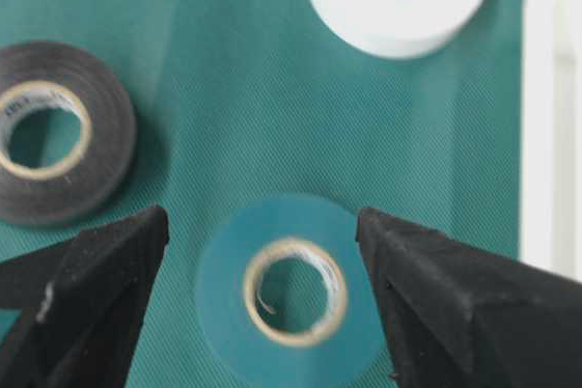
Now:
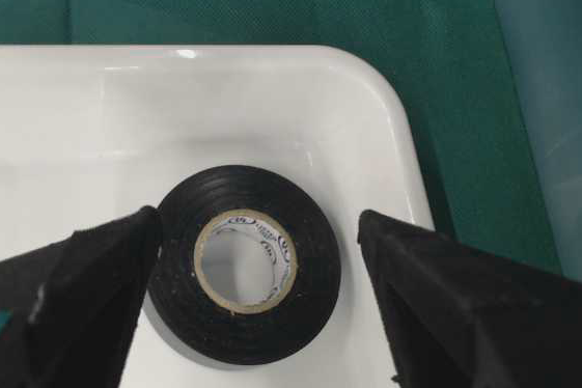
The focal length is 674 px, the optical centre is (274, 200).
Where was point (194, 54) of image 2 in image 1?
out of view
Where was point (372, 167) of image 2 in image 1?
out of view
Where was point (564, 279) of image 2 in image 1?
on the gripper
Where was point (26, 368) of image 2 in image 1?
on the gripper
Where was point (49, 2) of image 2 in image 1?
out of view
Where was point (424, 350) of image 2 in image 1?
on the gripper
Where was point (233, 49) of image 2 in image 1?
out of view
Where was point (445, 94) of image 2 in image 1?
out of view
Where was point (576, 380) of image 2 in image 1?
on the gripper
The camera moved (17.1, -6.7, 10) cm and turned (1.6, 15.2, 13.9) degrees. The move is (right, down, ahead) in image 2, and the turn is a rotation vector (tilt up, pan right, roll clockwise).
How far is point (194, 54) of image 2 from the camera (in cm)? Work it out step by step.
Same point in image 1: out of view, so can't triangulate
Estimated depth: about 22.8 cm
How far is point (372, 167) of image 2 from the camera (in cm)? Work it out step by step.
Same point in image 1: out of view, so can't triangulate
Estimated depth: about 25.4 cm
